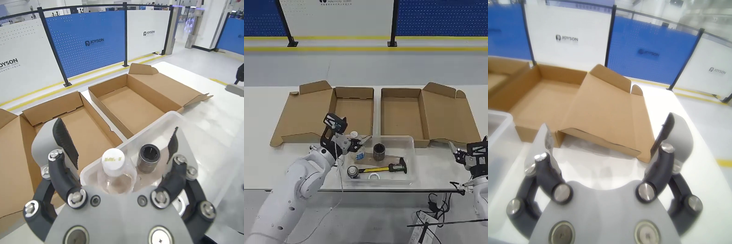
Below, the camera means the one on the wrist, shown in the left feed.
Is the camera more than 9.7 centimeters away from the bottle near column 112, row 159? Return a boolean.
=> true
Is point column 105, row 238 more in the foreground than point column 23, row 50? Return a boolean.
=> true
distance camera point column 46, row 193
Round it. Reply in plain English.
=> About 8 centimeters from the camera.
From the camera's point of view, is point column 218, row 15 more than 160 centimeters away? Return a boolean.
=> true
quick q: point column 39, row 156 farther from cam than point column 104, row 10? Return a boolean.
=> false
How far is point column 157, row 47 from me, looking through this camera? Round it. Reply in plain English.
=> It's about 334 centimeters away.
